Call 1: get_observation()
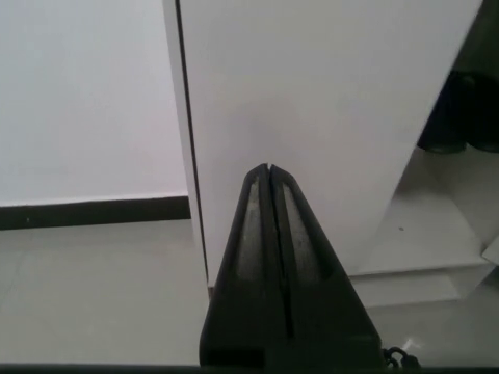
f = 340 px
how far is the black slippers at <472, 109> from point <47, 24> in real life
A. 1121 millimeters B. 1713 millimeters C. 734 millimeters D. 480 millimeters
C
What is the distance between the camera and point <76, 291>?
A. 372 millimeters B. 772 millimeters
B
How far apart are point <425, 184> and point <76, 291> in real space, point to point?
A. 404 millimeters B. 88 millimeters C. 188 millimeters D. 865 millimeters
D
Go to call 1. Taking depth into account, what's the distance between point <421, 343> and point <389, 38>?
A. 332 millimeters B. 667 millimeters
B
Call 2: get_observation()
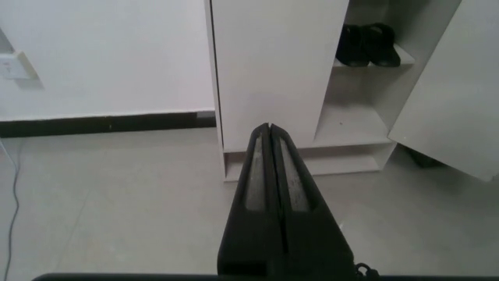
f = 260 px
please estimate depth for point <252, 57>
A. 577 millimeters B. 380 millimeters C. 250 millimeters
A
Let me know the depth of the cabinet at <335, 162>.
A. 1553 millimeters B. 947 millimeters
B
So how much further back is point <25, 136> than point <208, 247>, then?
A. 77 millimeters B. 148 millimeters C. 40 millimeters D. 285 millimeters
D
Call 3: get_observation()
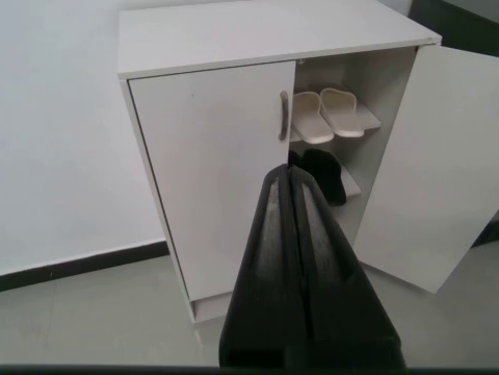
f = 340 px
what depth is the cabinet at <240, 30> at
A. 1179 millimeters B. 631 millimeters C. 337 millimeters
B
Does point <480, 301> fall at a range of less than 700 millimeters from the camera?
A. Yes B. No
B
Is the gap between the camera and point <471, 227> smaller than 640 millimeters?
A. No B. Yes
A
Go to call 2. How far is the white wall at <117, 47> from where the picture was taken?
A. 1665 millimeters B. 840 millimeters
B
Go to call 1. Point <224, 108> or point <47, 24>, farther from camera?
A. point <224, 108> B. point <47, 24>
B
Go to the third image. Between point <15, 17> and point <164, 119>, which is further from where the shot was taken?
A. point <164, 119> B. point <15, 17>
B
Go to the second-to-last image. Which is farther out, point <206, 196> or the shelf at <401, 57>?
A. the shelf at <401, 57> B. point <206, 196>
B
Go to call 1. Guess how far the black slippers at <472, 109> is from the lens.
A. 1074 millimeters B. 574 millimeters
B
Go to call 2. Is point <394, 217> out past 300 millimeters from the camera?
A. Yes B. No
A
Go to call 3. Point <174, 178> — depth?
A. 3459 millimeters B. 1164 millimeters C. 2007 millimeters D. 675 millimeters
D
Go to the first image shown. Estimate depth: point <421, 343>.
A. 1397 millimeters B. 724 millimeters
B
